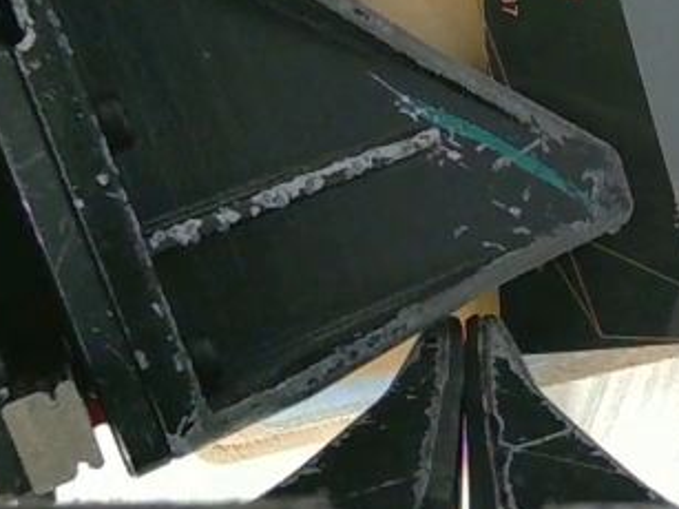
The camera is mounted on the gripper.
Q: Work out whether the spot at pixel [408, 275] or the spot at pixel [51, 248] is the more distant one. Format: JSON
A: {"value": "spot at pixel [408, 275]"}
Q: Find the distance between the spot at pixel [71, 7] and the camera. [cm] No need to be exact. Format: JSON
A: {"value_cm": 11}
Q: What's the distance to the spot at pixel [231, 80] from the camera position in cm? No need to be exact. Format: JSON
A: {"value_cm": 12}
Q: Could you estimate how far the spot at pixel [631, 78] is from the camera in cm? No need to be exact. Format: JSON
A: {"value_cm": 15}
Q: Tell me the distance from the viewpoint to the spot at pixel [206, 32]. [cm] No need to be exact. Format: JSON
A: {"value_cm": 12}
Q: Let me know the depth of the spot at pixel [297, 29]. [cm] No need to be exact. Format: JSON
A: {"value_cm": 13}
Q: Next, the distance between the spot at pixel [631, 78] and the spot at pixel [408, 275]. [cm] No need to be exact. Format: JSON
A: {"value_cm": 6}
Q: Could you work out the distance between the spot at pixel [231, 80] and the spot at pixel [71, 7] in cm? No need to be exact. Format: JSON
A: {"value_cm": 2}
